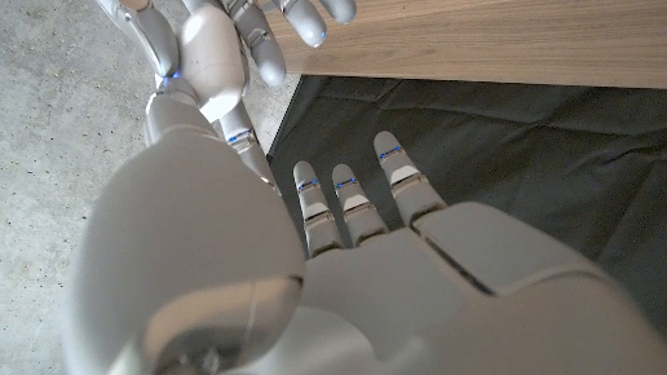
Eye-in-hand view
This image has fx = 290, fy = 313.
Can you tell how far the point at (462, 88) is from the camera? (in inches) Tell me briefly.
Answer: Estimated at 20.0 inches.
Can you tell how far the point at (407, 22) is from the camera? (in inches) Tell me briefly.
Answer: Estimated at 16.1 inches.
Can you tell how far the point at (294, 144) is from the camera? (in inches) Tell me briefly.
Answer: Estimated at 31.6 inches.
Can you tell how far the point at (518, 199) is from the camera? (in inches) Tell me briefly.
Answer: Estimated at 16.9 inches.
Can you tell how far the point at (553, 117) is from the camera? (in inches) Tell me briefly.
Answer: Estimated at 16.5 inches.
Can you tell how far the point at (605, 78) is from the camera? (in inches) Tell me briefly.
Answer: Estimated at 14.5 inches.
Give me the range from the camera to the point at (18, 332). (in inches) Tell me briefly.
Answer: It's 23.3 inches away.
